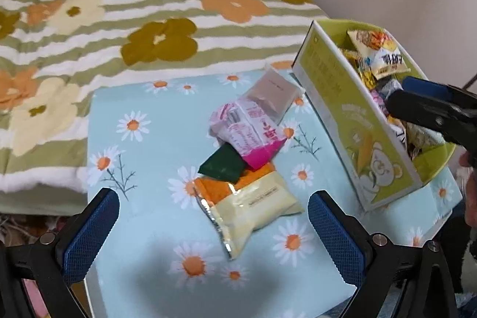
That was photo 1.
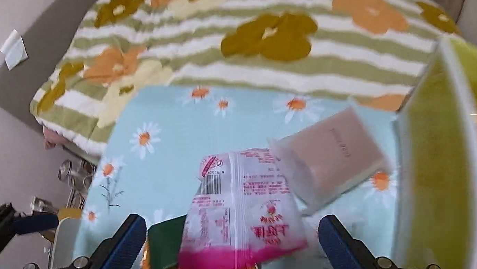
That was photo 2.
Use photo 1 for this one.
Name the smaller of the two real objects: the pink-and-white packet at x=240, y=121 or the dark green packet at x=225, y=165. dark green packet
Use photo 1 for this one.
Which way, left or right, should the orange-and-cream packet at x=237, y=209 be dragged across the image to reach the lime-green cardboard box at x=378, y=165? right
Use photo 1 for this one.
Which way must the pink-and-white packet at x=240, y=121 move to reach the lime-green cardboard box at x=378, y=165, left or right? right
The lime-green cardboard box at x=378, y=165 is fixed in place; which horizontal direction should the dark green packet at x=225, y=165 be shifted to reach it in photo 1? right
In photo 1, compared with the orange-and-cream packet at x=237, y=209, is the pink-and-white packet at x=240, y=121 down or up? up
